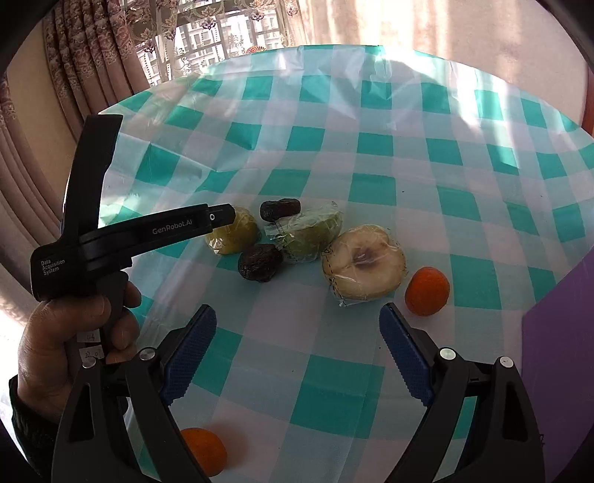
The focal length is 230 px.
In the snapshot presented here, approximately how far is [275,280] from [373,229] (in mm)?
94

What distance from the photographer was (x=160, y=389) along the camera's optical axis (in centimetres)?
5.4

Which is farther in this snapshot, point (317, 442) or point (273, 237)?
point (273, 237)

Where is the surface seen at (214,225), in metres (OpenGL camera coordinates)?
(-0.069, 0.017, -0.180)

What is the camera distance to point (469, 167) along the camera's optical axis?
0.255m

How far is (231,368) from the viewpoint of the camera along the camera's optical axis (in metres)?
0.154

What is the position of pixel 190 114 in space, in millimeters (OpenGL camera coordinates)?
(-189, 230, -318)

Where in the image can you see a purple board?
(560, 315)

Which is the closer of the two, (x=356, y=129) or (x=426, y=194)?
(x=426, y=194)

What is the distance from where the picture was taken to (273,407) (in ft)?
0.435

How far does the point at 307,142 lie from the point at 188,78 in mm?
294

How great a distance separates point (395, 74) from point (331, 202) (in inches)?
10.94

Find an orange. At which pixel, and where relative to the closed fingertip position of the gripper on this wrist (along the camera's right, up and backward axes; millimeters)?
(427,285), offset (87, 9, -9)

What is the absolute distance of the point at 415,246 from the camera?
199 mm

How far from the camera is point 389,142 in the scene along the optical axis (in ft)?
1.025

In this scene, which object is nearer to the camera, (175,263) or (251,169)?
(175,263)

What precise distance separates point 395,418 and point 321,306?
107mm

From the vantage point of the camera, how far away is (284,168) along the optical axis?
313 mm

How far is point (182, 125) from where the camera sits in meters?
0.303
